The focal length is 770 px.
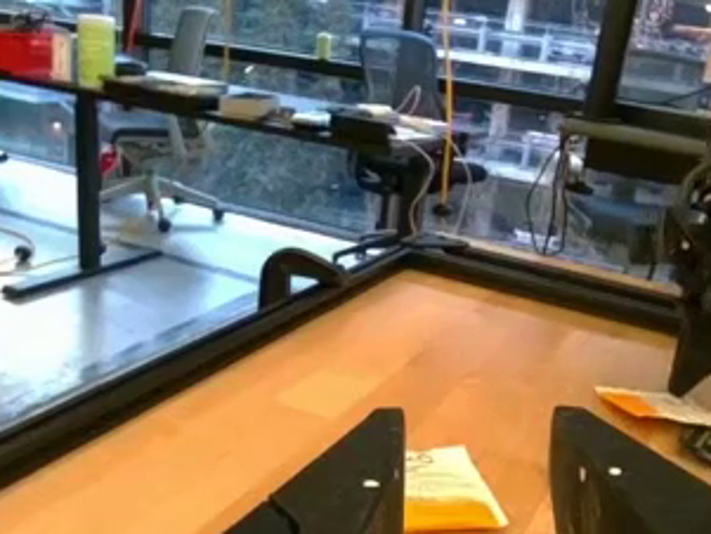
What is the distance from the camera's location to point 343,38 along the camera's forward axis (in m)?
3.603

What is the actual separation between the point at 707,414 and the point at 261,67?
348.7cm

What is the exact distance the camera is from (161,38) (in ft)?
13.359

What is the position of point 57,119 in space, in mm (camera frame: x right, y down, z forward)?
(-1680, -833, 4517)

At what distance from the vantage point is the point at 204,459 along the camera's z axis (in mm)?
436

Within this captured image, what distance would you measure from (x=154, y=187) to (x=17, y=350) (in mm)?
1693

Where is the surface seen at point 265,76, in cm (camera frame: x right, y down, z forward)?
(-42.4, -91.3, 378.8)

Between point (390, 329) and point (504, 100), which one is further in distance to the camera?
point (504, 100)

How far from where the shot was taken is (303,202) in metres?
3.910

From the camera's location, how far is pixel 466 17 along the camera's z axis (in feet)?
11.068

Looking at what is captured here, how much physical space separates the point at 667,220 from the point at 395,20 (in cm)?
313.2

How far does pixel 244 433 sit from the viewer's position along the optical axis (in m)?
0.470

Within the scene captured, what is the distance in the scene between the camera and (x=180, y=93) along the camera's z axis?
2.350 m

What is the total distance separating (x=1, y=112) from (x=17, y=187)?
2.401 feet

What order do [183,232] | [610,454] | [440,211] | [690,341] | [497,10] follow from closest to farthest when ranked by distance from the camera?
[610,454] < [690,341] < [440,211] < [497,10] < [183,232]

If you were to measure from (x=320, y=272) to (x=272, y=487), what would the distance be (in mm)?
310

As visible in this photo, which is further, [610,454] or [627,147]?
[627,147]

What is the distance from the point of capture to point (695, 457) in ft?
1.618

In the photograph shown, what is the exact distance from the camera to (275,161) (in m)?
3.926

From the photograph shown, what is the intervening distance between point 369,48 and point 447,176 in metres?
1.252

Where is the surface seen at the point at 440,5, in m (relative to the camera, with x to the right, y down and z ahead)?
(0.380, -1.144, 3.407)

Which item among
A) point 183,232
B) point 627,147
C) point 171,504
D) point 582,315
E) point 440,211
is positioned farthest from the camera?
point 183,232

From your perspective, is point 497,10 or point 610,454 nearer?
point 610,454
